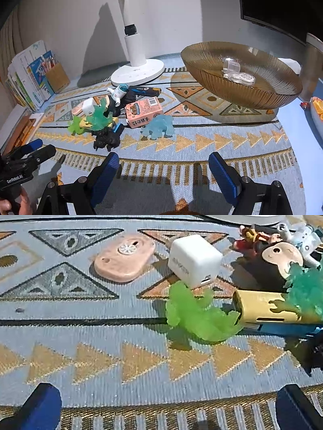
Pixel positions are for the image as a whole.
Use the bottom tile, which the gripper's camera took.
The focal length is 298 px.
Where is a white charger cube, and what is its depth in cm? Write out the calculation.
Pixel: (195, 262)
Edge pixels: (172, 242), (215, 279)
Size in the image = √((215 - 172)² + (279 - 242)²) = 57 px
Real size ≈ 4.1 cm
Depth = focal length × real size / size in the image = 298 × 4.1 / 57 = 21.4 cm
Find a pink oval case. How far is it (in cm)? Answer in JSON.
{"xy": [124, 262], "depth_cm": 20.9}
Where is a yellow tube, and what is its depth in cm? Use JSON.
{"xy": [271, 307], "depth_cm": 17.5}
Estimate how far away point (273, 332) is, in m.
0.19
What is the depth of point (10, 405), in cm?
13.3
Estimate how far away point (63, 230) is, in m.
0.25
